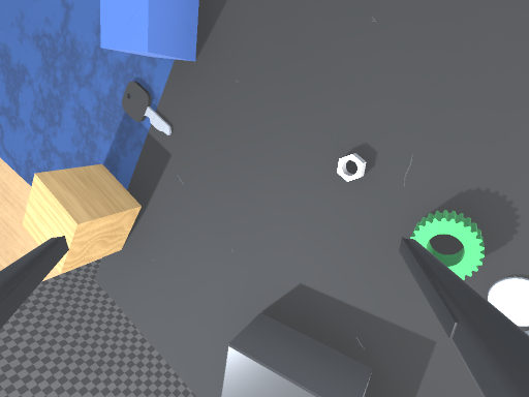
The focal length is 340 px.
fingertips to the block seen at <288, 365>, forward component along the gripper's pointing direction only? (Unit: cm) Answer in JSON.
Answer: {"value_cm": 4.1}
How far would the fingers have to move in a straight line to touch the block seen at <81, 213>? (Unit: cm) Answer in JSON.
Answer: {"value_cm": 17.8}
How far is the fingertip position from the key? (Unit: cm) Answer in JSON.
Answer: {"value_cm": 18.3}
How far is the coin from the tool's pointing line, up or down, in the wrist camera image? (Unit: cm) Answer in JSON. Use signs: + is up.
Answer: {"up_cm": -5.2}
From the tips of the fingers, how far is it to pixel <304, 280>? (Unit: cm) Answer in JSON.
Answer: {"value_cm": 11.9}
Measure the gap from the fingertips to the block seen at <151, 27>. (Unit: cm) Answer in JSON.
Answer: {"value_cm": 14.3}
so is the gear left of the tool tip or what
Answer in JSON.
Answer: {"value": false}
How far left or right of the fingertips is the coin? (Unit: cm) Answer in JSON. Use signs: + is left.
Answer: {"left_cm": -12.4}
